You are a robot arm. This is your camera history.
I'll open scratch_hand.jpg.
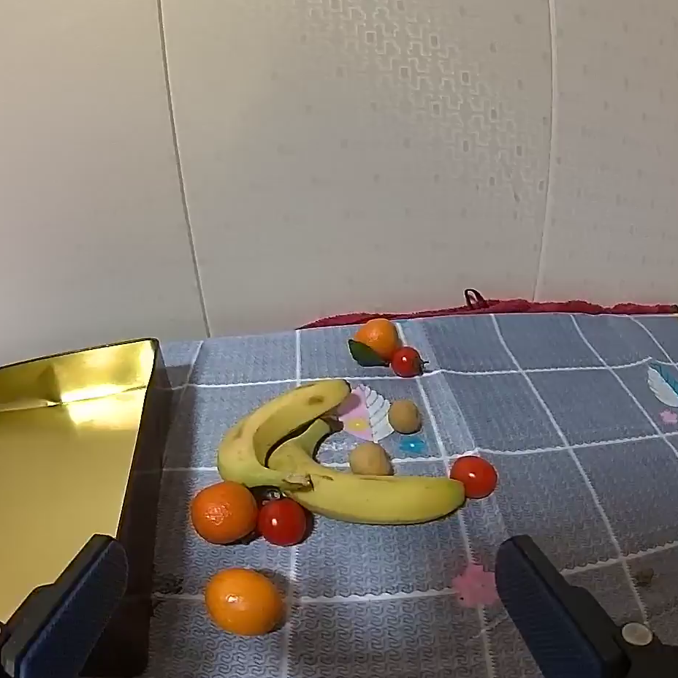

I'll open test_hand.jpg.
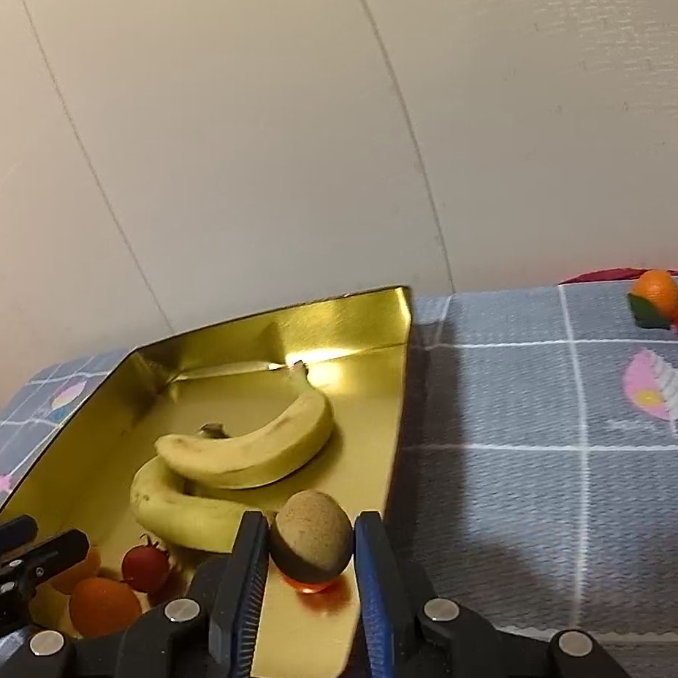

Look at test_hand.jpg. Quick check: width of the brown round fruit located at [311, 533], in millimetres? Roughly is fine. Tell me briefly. About 24 millimeters across.
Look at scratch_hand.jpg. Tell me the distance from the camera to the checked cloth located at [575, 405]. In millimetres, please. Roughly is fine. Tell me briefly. 348 millimeters from the camera.
